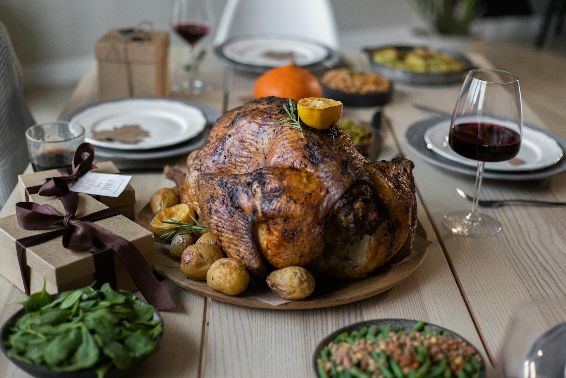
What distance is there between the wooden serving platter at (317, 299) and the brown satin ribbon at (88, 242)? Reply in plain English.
They're about 301 mm apart.
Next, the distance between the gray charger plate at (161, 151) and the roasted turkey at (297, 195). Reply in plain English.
They're about 511 mm apart.
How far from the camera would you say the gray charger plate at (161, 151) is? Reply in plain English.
About 1477 mm from the camera.
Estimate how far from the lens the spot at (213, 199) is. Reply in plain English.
It's roughly 1091 mm from the lens.
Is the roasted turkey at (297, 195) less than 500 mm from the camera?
No
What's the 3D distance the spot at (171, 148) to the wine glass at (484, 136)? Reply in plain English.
Roughly 587 mm.
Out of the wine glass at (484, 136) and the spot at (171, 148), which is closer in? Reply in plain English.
The closer one is the wine glass at (484, 136).
